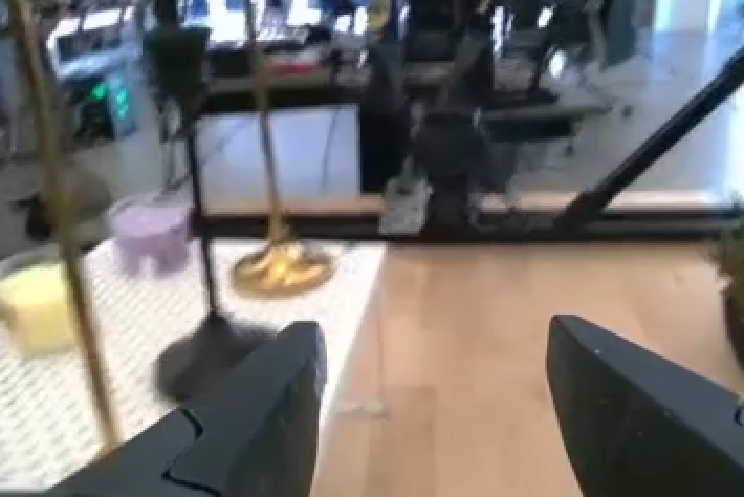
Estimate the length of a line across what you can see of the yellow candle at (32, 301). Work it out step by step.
Actual size ≈ 4.9 cm
Edge pixels: (24, 270), (46, 353)
Apparent size = sqrt((46 - 24)^2 + (353 - 270)^2) = 86 px
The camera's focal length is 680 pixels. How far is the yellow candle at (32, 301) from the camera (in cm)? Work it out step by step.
Depth = focal length * actual size / apparent size = 680 * 4.9 / 86 = 38.7 cm
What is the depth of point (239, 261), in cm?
46.5
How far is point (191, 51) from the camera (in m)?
0.281
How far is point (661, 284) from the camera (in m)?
0.700
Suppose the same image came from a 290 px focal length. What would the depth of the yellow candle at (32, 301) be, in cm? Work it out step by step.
Depth = focal length * actual size / apparent size = 290 * 4.9 / 86 = 16.5 cm
